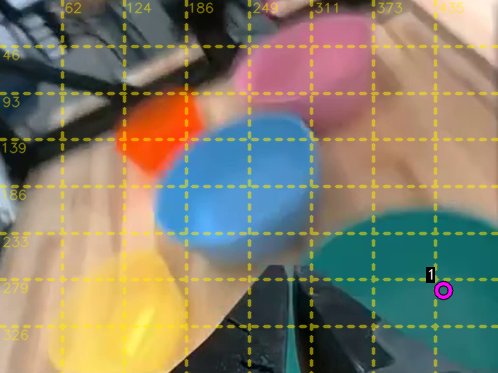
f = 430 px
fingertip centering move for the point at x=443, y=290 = Right: 4.4 in and down: 3.4 in
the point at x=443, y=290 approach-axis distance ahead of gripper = 5.7 in
